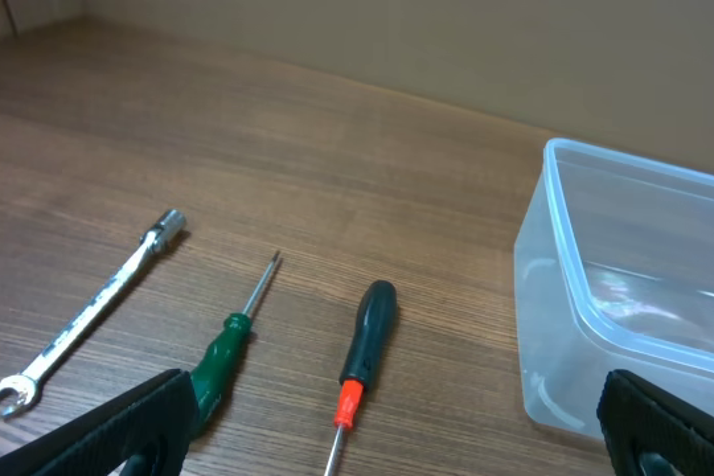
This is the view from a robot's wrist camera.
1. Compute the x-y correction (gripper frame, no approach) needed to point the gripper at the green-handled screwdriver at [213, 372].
left 9.6 cm, down 8.6 cm
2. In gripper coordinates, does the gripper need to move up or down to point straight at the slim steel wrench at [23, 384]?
down
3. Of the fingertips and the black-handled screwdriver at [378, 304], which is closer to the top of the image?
the black-handled screwdriver at [378, 304]
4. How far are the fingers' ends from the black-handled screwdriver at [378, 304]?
17.5 cm
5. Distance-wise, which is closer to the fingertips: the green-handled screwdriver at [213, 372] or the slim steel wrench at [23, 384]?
the green-handled screwdriver
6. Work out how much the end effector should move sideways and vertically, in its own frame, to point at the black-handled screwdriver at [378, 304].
left 1.4 cm, down 8.3 cm
